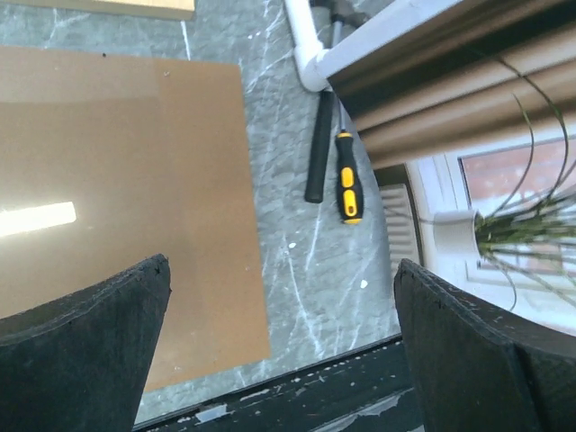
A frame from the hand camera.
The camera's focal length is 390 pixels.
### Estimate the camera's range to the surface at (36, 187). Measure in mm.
322 mm.

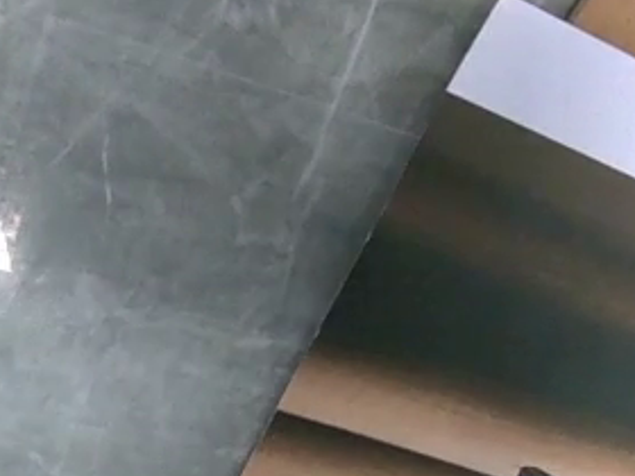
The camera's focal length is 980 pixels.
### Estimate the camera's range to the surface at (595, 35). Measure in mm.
171 mm.

